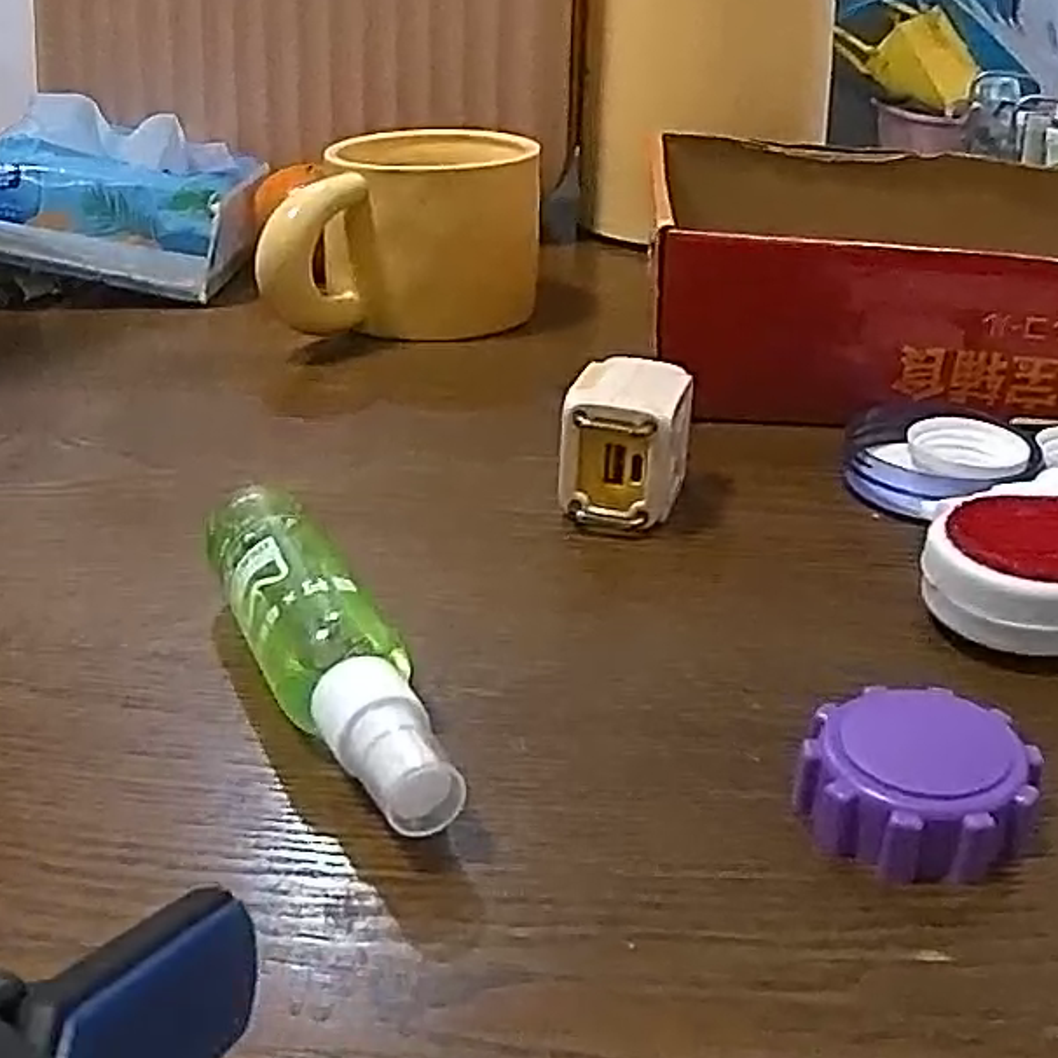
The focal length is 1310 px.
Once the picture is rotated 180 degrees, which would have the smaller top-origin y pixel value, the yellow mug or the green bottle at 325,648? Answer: The green bottle.
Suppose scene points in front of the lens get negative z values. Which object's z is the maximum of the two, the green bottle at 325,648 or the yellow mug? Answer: The green bottle.
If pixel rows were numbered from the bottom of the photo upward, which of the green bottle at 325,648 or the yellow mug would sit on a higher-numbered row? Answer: The yellow mug.
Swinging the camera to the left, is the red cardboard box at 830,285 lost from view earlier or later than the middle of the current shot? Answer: Earlier.
